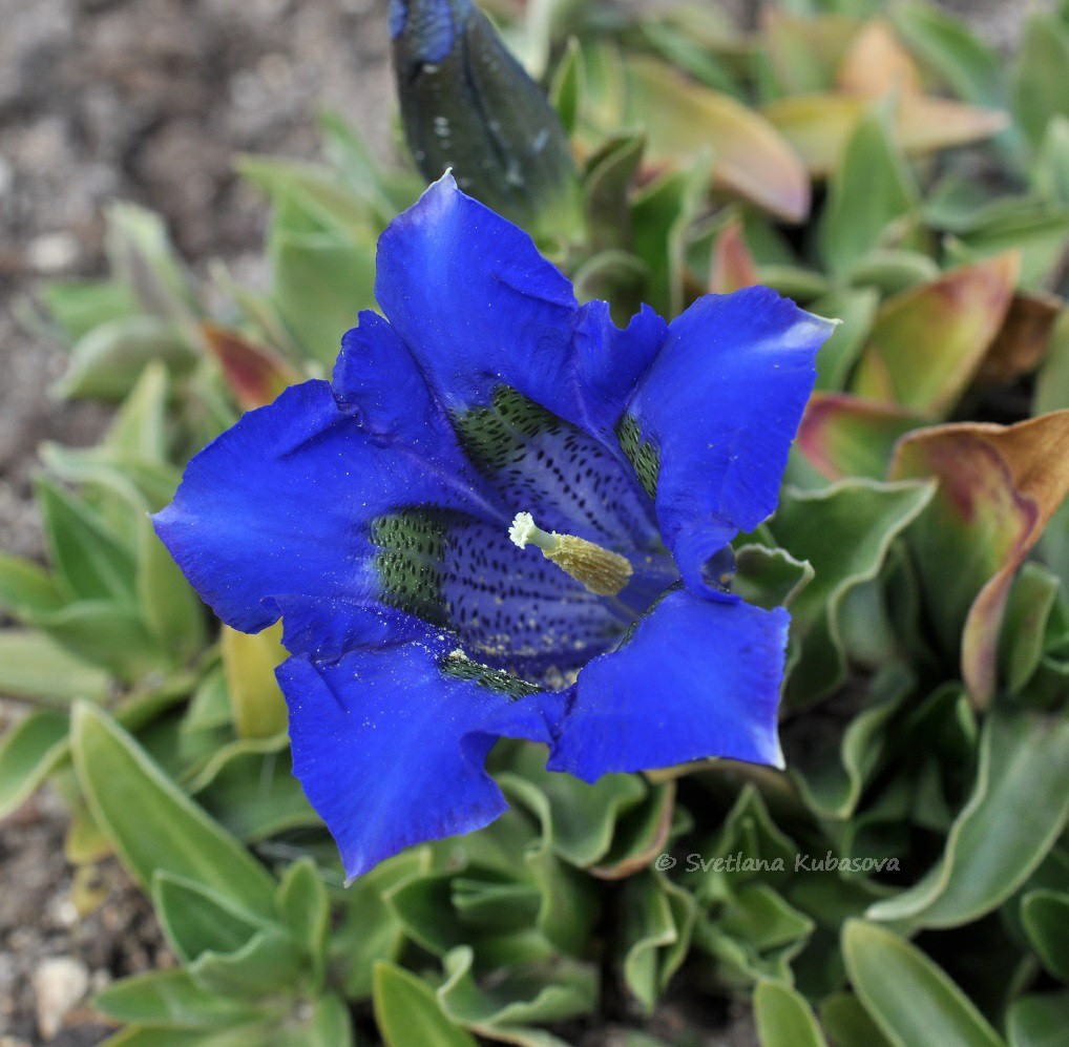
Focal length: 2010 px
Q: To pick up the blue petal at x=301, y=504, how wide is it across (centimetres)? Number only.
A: 2
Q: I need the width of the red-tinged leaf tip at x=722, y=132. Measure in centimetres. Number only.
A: 1
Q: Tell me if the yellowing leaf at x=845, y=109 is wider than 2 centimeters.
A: No.
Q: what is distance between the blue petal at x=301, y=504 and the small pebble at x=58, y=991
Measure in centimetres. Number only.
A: 7
